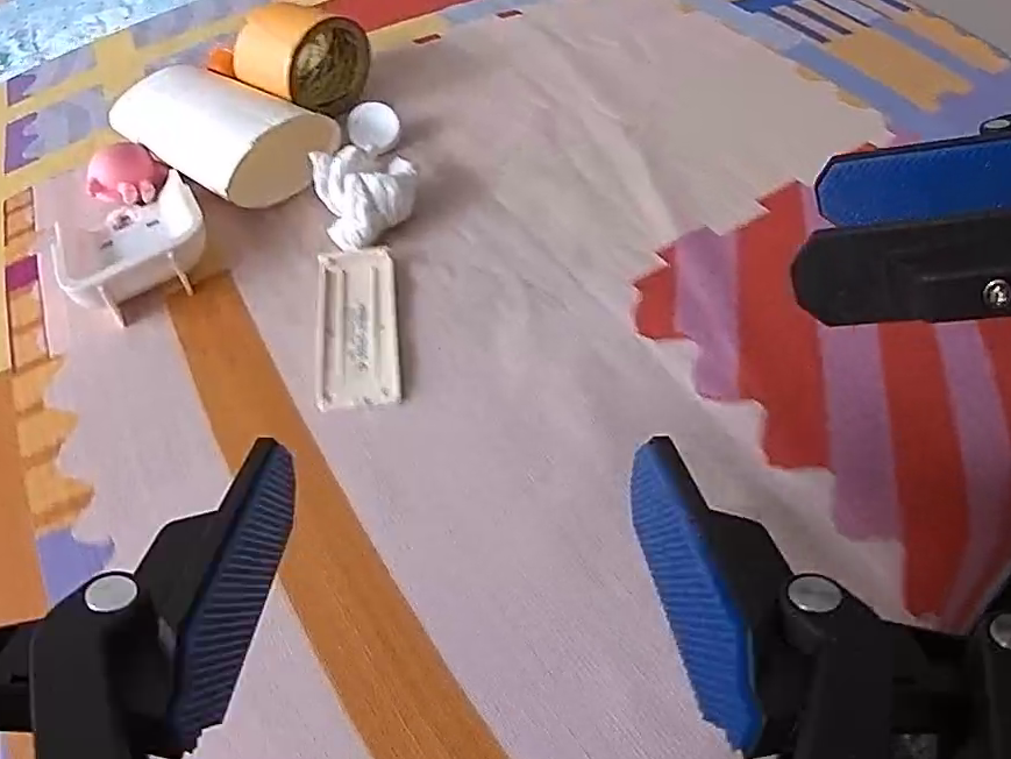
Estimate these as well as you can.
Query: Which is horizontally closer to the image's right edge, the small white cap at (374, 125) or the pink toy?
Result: The small white cap.
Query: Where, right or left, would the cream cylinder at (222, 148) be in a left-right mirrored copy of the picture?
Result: Right.
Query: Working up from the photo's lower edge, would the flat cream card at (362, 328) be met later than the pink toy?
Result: No.
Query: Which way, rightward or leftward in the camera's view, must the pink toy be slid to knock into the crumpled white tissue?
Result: Rightward.
